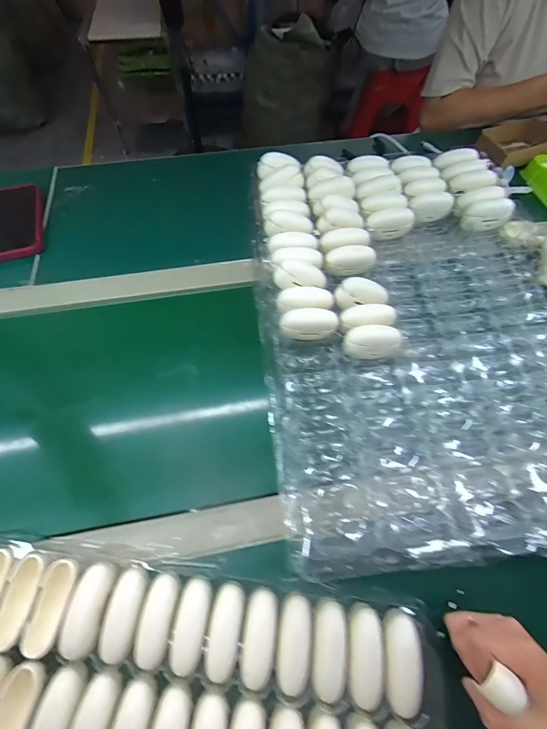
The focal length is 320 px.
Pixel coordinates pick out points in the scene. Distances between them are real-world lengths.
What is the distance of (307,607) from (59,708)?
21.3cm

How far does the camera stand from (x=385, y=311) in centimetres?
39.3

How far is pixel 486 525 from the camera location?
314 mm

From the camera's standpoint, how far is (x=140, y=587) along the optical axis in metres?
0.294

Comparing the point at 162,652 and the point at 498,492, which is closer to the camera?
the point at 162,652

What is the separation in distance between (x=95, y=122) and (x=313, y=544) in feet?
7.844

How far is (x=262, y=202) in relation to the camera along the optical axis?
48.8 centimetres

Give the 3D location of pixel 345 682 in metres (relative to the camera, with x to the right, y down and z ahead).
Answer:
(0.060, 0.268, 0.267)

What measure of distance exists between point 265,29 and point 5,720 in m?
2.162

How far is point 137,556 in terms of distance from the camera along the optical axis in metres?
0.318

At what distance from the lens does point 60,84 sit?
1828mm

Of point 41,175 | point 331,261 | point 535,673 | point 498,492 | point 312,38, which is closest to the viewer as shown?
point 535,673

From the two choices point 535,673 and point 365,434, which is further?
point 365,434

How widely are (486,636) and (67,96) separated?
2795mm

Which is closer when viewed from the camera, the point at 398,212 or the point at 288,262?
the point at 288,262

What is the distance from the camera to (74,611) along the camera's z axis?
281mm

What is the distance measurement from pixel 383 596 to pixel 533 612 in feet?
0.465

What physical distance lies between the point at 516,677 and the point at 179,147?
8.189 ft

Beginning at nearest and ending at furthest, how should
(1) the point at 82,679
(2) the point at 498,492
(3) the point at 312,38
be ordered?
(1) the point at 82,679, (2) the point at 498,492, (3) the point at 312,38

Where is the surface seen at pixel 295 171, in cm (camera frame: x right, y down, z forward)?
(3.4, -29.9, 49.2)

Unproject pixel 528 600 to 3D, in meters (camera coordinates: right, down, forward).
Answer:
(0.248, 0.229, 0.308)

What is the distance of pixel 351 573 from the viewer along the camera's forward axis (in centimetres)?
29.8

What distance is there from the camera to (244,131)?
180.1 cm
